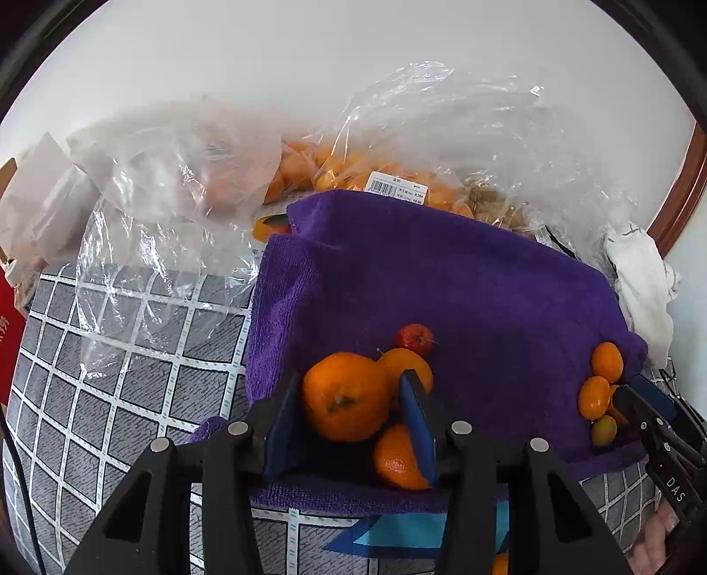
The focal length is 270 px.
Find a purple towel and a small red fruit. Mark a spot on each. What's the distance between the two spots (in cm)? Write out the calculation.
Purple towel: pixel (464, 283), depth ≈ 20.8 cm
Small red fruit: pixel (414, 339), depth ≈ 15.2 cm
Offset across the image ≈ 6.8 cm
Depth offset = 20.8 − 15.2 = 5.6 cm
Straight-line distance = √(offset across the image² + depth offset²) = √(6.8² + 5.6²) = 8.8 cm
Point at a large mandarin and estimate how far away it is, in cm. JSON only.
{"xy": [347, 396], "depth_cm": 10.0}
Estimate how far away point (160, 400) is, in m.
0.128
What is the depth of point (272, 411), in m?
0.082
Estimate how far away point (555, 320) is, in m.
0.203
